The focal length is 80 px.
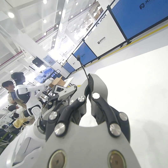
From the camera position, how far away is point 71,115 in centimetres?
7.8

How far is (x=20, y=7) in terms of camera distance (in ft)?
11.596

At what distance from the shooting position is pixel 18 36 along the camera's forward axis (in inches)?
168.06

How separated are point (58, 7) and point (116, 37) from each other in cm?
460.4

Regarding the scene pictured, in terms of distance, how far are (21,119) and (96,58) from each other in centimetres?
326.2

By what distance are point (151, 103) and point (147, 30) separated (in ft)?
7.787

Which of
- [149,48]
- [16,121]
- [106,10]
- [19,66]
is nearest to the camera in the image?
[149,48]

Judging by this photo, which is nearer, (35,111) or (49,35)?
(35,111)

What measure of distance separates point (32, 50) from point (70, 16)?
3418 millimetres

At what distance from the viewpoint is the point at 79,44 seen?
3.121 m

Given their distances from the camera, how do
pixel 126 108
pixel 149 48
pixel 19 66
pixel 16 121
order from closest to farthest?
pixel 126 108, pixel 149 48, pixel 16 121, pixel 19 66

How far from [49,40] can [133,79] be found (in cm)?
664.2

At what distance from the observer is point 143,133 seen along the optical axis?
0.181 m

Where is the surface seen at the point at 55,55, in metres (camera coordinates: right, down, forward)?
(-2.130, -2.217, 5.545)

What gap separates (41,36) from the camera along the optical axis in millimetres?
5165

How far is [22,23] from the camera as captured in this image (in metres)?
4.122

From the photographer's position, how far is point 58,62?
519.6cm

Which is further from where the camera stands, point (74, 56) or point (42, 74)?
point (42, 74)

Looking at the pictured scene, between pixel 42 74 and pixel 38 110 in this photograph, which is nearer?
pixel 38 110

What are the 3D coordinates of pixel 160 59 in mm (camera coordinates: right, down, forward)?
(322, -101, 264)

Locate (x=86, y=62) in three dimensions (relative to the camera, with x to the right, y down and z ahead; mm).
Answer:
(176, -1171, 3738)

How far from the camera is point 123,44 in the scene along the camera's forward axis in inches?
83.12

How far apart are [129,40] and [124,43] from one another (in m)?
0.163
